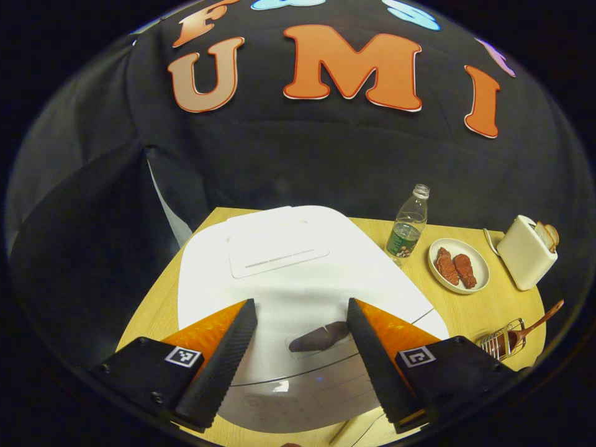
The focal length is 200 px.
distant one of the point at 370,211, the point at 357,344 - the point at 370,211
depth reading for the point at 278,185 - 64 cm
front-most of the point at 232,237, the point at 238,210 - the point at 232,237
